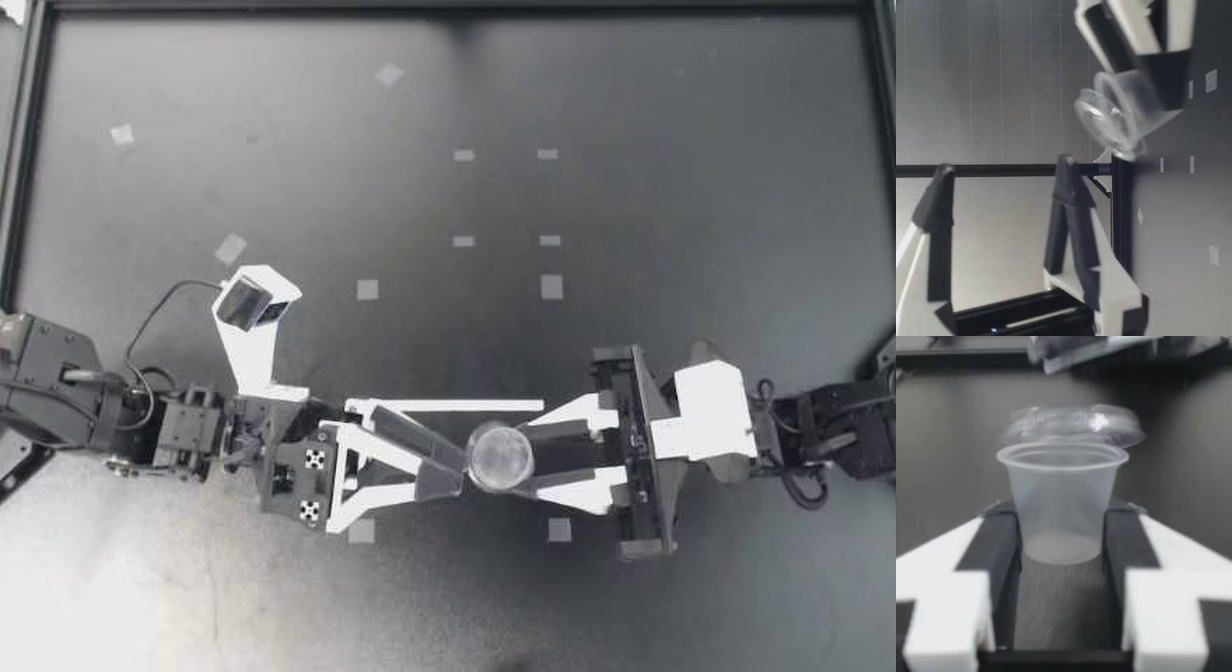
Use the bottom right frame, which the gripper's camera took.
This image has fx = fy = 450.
If you measured straight from the spot at pixel (910, 398) to the spot at pixel (925, 437) with a ruler, what would you get? Use cm. Digits only.
10.8
Give me the range from the camera to the spot at pixel (910, 398). Use cm. Digits only.
53.4
Where along the depth axis is the spot at pixel (925, 437), counting from the camera? Use cm. Digits only.
45.4
The spot at pixel (935, 423) and the spot at pixel (963, 397): distance? Use cm. Digits only.
6.9
In three-dimensional space, how far apart are the spot at pixel (1187, 384) and the spot at pixel (903, 515)? Use cm. Digits only.
35.9
Which is closer to the camera if you compare the spot at pixel (903, 515) and the spot at pixel (1230, 396)?
spot at pixel (903, 515)
